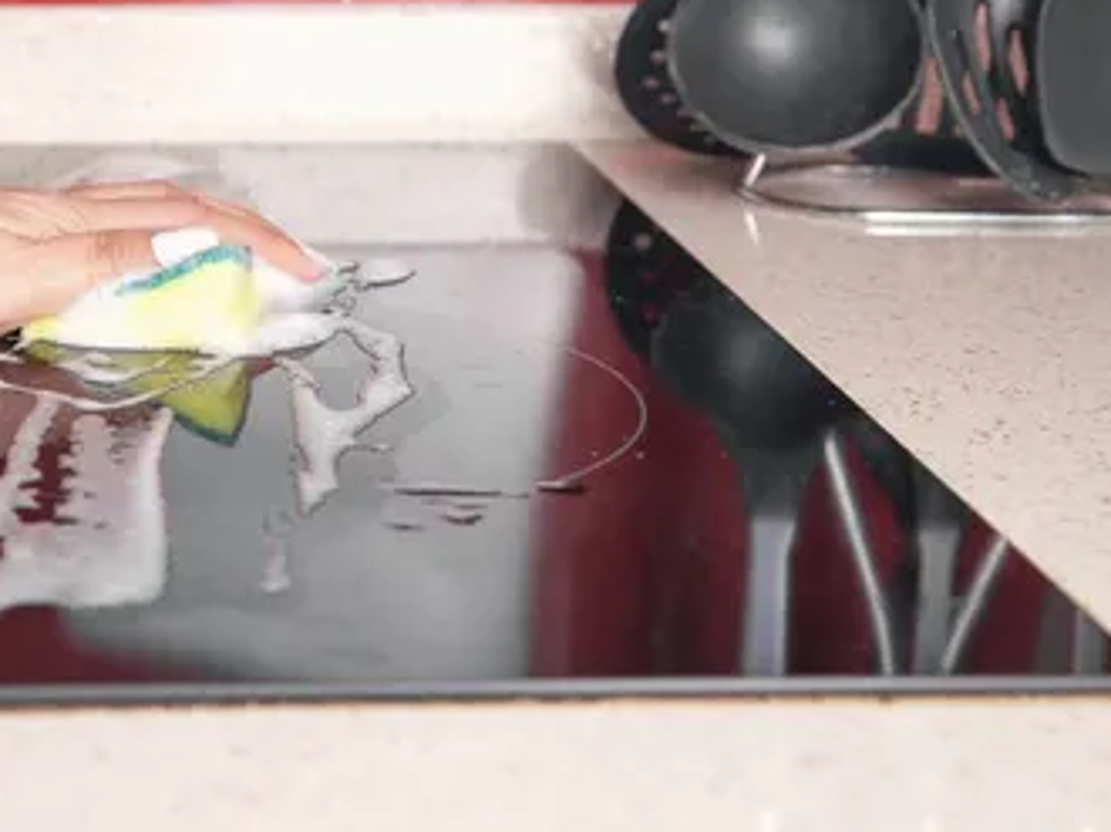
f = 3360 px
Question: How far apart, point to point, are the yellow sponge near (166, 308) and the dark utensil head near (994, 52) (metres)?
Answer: 0.46

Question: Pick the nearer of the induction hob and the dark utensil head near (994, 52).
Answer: induction hob

